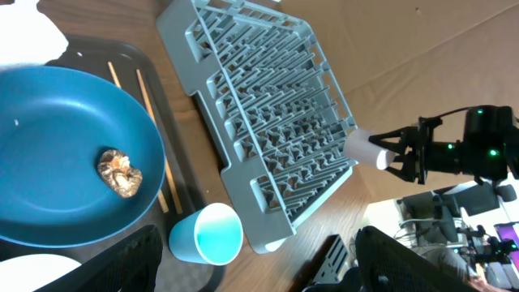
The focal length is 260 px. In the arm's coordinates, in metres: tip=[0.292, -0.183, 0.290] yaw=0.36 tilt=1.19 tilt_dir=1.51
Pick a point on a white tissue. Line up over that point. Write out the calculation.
White tissue: at (35, 44)
Spot straight below the gripper: (58, 281)
Gap right in the image ~ -0.116 m
Gap up in the image ~ 0.246 m
Image right, in the arm's axes = (cos(yaw), sin(yaw)) = (cos(0.36), sin(0.36)) = (0.936, 0.352)
Image up, in the arm's axes = (-sin(yaw), cos(yaw)) = (-0.352, 0.936)
Move = gap right * image right + gap up * image up = -0.116 * (0.936, 0.352) + 0.246 * (-0.352, 0.936) = (-0.195, 0.189) m
Goal = tip + move = (0.292, -0.183) + (-0.195, 0.189) = (0.097, 0.006) m
Length of the move = sqrt((-0.195)**2 + 0.189**2) = 0.272 m
Lined up to begin with (within 0.02 m)? 0.272 >= 0.02, so no
